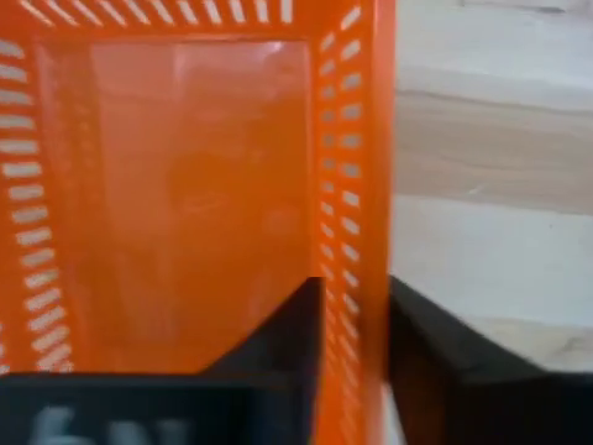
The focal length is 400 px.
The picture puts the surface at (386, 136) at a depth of 83 mm.
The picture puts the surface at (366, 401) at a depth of 90 mm.
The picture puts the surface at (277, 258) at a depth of 146 mm.
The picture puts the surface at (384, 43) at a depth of 81 mm.
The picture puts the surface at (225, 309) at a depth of 150 mm.
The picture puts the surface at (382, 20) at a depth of 80 mm.
